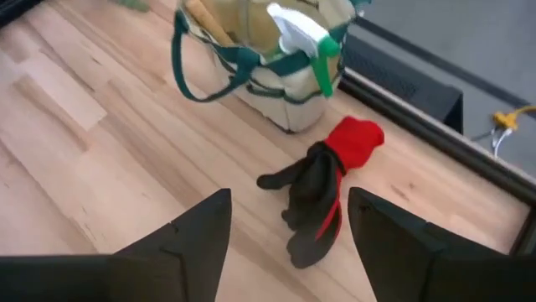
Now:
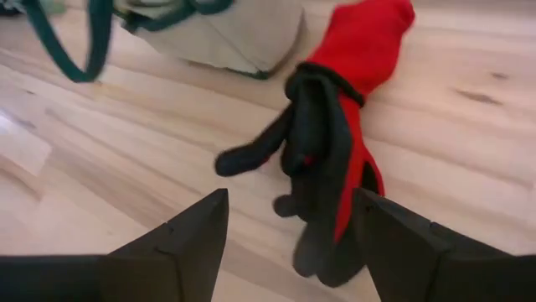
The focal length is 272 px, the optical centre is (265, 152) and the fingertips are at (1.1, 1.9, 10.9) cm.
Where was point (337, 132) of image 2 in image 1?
[330, 187]
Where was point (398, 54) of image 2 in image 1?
[370, 156]
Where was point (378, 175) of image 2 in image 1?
[341, 218]
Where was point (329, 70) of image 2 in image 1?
[335, 152]
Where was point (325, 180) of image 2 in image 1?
[317, 211]
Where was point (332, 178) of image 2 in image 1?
[321, 211]
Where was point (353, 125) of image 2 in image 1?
[339, 187]
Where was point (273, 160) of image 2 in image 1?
[284, 188]
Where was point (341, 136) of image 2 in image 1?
[331, 190]
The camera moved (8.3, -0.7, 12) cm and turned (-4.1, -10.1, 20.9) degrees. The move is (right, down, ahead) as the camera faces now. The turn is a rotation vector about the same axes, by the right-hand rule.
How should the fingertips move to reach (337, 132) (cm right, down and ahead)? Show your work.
Same point in image 1: (330, 187)
Lens distortion: small
Without the rotation = (330, 187) rotated by (4.1, 10.1, -20.9) degrees = (387, 133)
Parallax in x = 387 − 337 = 50 px
Pixels from centre = 387 − 265 = 122 px
Depth = (focal length × move right − pixels from centre × move ahead) ÷ parallax = (272 × 8.3 − 122 × 12) ÷ 50 = (2257.6 − 1464) ÷ 50 = 793.6 ÷ 50 = 15.9 cm
Right of the camera = (x − centre x) × depth ÷ focal length = (337 − 265) × 15.9 ÷ 272 = 4.2 cm
Down from the camera = (y − centre y) × depth ÷ focal length = (132 − 152) × 15.9 ÷ 272 = -1.2 cm
Offset = (right, down, depth) − fingertips = (4.2, -1.2, 15.9) − (1.1, 1.9, 10.9) = (3.1, -3.1, 5.0) cm
Between the fingers? no
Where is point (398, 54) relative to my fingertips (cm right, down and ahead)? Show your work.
Same point in image 1: (370, 156)
Lens distortion: small
Without the rotation = (370, 156) rotated by (4.1, 10.1, -20.9) degrees = (420, 86)
Parallax in y = 86 − 54 = 32 px
Pixels from centre = 86 − 152 = -66 px
Depth = (focal length × move down − pixels from centre × move ahead) ÷ parallax = (272 × (-0.7) − (-66) × 12) ÷ 32 = (-190.4 − (-792)) ÷ 32 = 601.6 ÷ 32 = 18.8 cm
Right of the camera = (x − centre x) × depth ÷ focal length = (398 − 265) × 18.8 ÷ 272 = 9.2 cm
Down from the camera = (y − centre y) × depth ÷ focal length = (54 − 152) × 18.8 ÷ 272 = -6.8 cm
Offset = (right, down, depth) − fingertips = (9.2, -6.8, 18.8) − (1.1, 1.9, 10.9) = (8.1, -8.7, 7.9) cm
Between the fingers? no
